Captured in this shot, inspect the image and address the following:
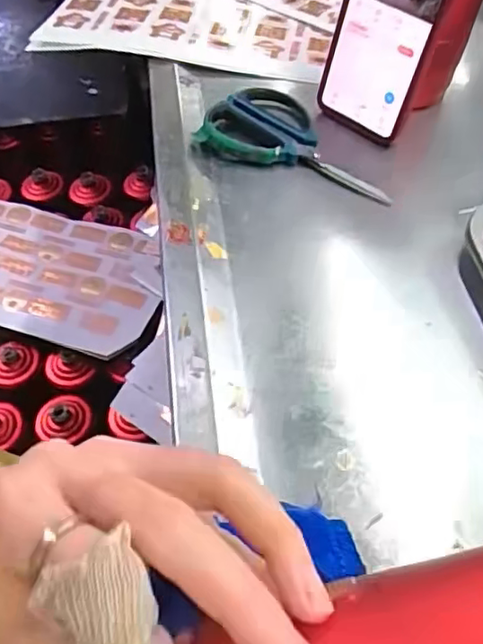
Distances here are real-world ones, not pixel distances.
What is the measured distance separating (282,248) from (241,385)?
0.117m

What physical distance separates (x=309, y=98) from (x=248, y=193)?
136 millimetres

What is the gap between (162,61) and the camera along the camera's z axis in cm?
56.0

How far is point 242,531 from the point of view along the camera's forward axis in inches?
7.34

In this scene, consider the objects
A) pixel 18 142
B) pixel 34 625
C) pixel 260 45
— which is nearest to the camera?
pixel 34 625

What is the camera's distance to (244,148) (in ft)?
1.565

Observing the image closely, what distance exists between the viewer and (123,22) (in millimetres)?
588

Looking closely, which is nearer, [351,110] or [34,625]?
[34,625]

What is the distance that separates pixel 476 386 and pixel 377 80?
25.7 cm

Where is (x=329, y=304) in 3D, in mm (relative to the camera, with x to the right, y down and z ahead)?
(56, -12, 384)

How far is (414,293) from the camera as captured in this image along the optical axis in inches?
15.33

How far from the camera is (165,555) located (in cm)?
16.4

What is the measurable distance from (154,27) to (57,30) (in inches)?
3.68

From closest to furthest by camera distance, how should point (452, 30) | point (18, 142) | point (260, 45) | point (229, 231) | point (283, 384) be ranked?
point (283, 384)
point (229, 231)
point (452, 30)
point (260, 45)
point (18, 142)

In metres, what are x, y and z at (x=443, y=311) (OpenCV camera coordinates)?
(0.128, -0.007, 0.384)

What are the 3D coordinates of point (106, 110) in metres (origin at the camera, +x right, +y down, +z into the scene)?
(-0.271, -0.424, 1.202)

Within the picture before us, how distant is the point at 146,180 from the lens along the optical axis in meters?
1.096

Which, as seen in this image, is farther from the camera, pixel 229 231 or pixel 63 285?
pixel 63 285

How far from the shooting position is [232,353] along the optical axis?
0.366 meters

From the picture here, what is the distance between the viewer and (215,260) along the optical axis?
1.371ft

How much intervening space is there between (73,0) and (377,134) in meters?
0.351

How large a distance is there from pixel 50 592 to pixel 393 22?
0.448m

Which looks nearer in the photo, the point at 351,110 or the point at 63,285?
the point at 351,110
